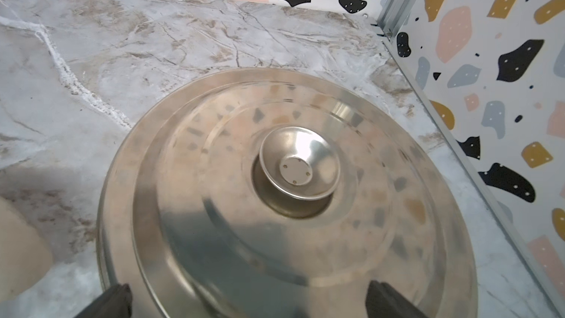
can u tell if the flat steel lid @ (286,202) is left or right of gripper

right

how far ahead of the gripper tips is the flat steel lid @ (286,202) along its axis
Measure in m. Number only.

0.068

